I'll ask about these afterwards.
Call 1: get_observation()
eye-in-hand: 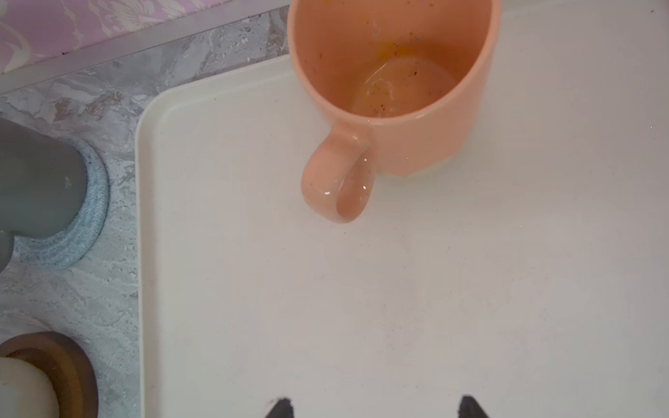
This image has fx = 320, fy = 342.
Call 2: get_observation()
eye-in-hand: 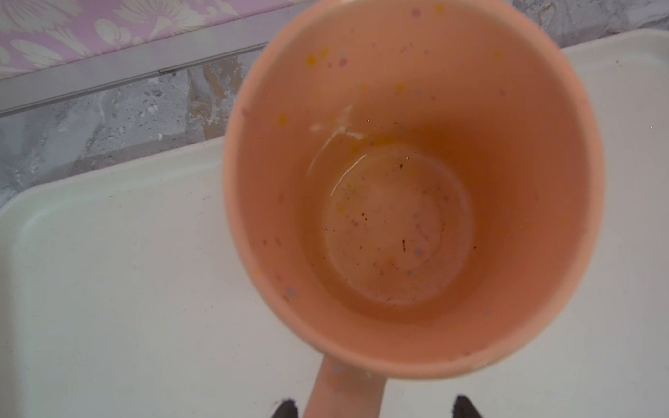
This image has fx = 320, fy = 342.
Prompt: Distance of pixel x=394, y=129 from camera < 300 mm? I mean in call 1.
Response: yes

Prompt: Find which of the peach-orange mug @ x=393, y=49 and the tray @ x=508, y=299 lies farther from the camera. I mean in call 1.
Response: the peach-orange mug

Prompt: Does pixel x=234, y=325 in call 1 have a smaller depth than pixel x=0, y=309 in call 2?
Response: no

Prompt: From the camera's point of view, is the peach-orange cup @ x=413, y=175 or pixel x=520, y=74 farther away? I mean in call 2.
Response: the peach-orange cup @ x=413, y=175

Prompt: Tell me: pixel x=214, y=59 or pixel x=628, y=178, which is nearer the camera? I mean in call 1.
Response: pixel x=628, y=178

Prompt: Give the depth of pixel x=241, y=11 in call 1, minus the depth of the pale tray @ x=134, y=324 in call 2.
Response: 114 mm

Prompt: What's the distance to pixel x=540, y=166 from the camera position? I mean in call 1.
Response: 191 mm

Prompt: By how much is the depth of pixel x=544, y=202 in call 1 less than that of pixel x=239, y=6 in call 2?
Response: 29 mm

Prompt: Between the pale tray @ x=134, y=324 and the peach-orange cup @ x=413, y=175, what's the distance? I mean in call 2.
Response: 158 mm

